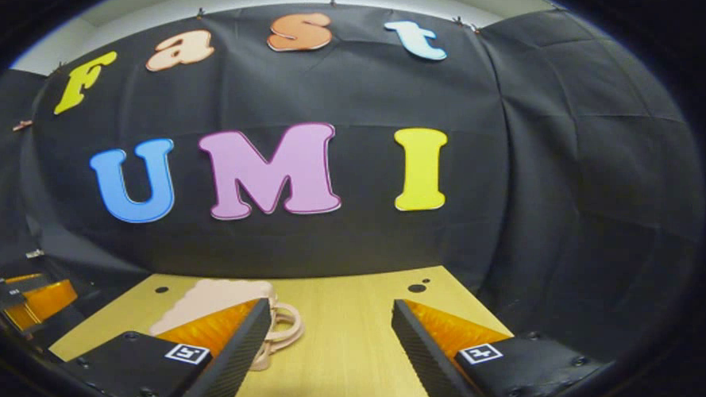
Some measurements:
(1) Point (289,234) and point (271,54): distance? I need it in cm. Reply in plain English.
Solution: approx 60 cm
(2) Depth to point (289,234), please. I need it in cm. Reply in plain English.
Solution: 65 cm, roughly.
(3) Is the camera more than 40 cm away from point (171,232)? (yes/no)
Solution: yes
